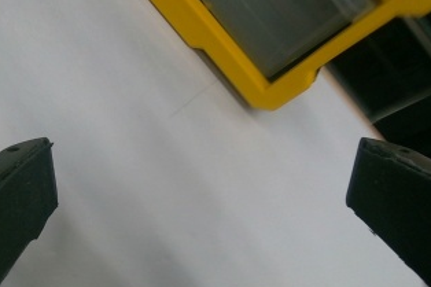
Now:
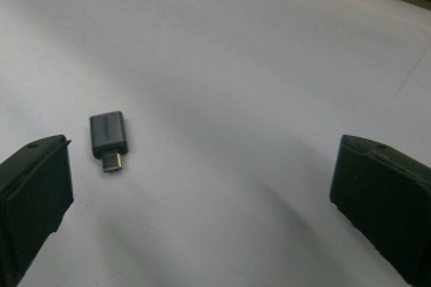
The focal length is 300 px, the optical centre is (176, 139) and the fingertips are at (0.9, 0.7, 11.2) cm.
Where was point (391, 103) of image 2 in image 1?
[166, 121]
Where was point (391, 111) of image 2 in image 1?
[164, 127]
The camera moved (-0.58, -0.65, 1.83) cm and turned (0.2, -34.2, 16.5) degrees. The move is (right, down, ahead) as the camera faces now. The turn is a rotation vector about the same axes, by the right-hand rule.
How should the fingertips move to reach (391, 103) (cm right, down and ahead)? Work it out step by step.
Match in image 1: (166, 121)
Lens distortion: small, but the parallax is too slight for a reliable depth
Estimated depth ≈ 13.4 cm
Right of the camera = (x - centre x) · depth / focal length = (391 - 176) · 13.4 / 300 = 9.6 cm
Down from the camera = (y - centre y) · depth / focal length = (103 - 139) · 13.4 / 300 = -1.6 cm
Offset = (right, down, depth) - fingertips = (9.6, -1.6, 13.4) - (0.9, 0.7, 11.2) = (8.7, -2.3, 2.2) cm
Is that point where the fingertips would close? no
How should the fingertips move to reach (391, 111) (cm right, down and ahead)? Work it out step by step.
Match in image 1: (164, 127)
Lens distortion: small, but the parallax is too slight for a reliable depth
Estimated depth ≈ 13.2 cm
Right of the camera = (x - centre x) · depth / focal length = (391 - 176) · 13.2 / 300 = 9.5 cm
Down from the camera = (y - centre y) · depth / focal length = (111 - 139) · 13.2 / 300 = -1.2 cm
Offset = (right, down, depth) - fingertips = (9.5, -1.2, 13.2) - (0.9, 0.7, 11.2) = (8.6, -1.9, 2.0) cm
Is that point where the fingertips would close? no
